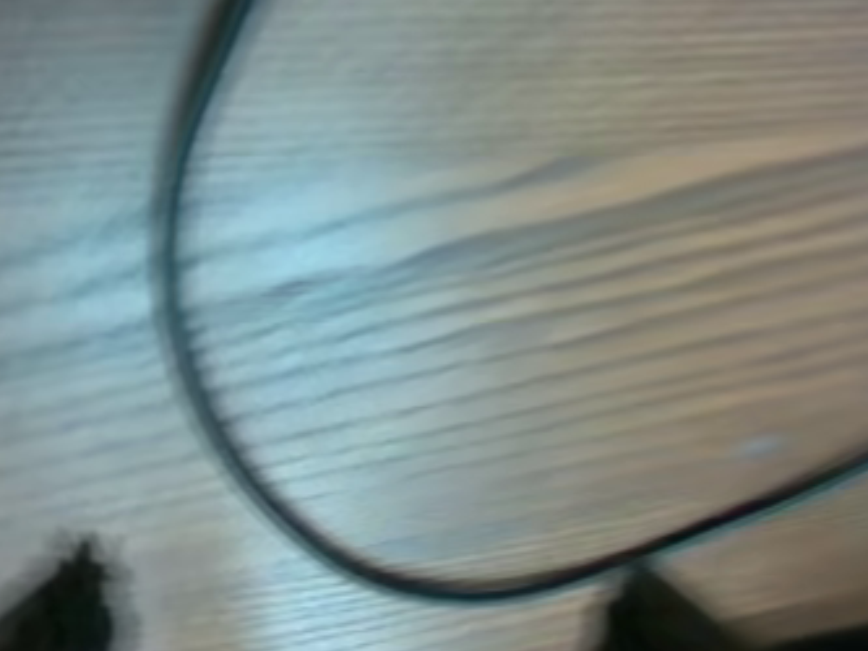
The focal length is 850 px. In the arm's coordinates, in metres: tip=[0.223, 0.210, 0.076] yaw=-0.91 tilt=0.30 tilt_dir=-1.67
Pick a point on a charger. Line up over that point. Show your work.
Charger: at (170, 269)
Going straight down, the gripper lands at: (282, 212)
Error right in the image ≈ -0.023 m
Error up in the image ≈ -0.010 m
Image right, in the arm's axes = (cos(yaw), sin(yaw)) = (cos(-0.91), sin(-0.91)) = (0.614, -0.790)
Image up, in the arm's axes = (-sin(yaw), cos(yaw)) = (0.790, 0.614)
Move = error right × image right + error up × image up = -0.023 × (0.614, -0.790) + (-0.010) × (0.790, 0.614) = (-0.022, 0.012) m
New position = tip + move = (0.223, 0.210) + (-0.022, 0.012) = (0.201, 0.222) m
Distance to move = √((-0.022)² + 0.012²) = 0.025 m
Lined up to begin with (within 0.02 m)? 0.025 ≥ 0.02, so no
